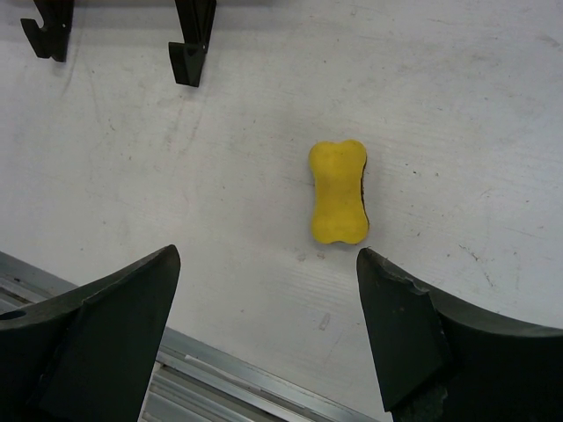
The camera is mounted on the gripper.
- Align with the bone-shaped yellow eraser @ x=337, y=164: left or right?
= right
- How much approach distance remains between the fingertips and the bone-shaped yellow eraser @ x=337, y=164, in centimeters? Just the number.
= 9.8
